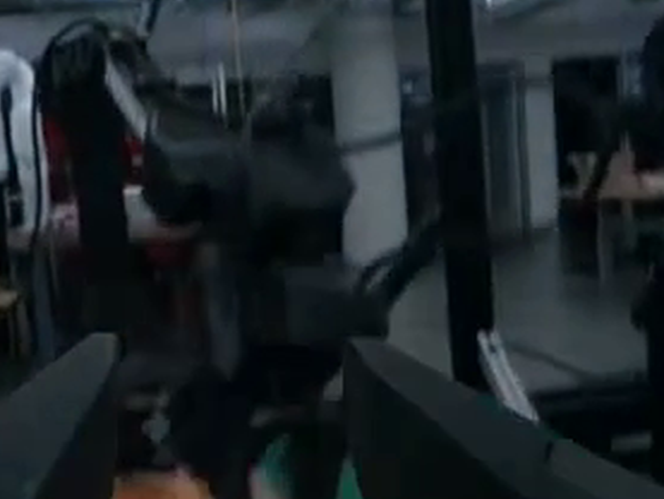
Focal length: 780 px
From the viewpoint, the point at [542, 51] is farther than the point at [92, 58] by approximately 486 cm.
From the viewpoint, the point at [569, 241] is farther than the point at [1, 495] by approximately 556 cm.
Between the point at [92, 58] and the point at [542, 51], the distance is 523 cm.
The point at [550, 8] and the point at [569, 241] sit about 155 cm from each other.
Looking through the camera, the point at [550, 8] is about 547 cm away.
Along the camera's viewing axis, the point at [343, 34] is 528 cm out.
